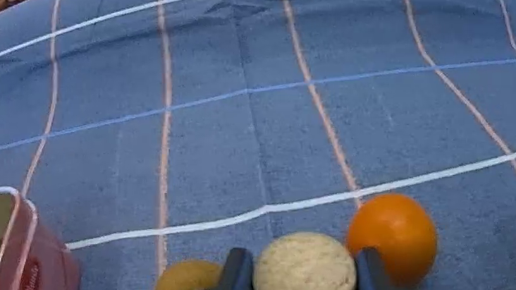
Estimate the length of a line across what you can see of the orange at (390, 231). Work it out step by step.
Real size ≈ 3.3 cm
Endpoints: (358, 210), (433, 261)
Size in pixels = sqrt((433 - 358)^2 + (261 - 210)^2) = 91 px
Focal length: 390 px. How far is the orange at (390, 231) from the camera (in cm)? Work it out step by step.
Depth = focal length * real size / size in pixels = 390 * 3.3 / 91 = 14.1 cm
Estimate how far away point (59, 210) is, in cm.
17.0
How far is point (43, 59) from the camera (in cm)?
23.6
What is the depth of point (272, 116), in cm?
21.4
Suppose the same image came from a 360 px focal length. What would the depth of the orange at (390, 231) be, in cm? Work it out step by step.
Depth = focal length * real size / size in pixels = 360 * 3.3 / 91 = 13.1 cm
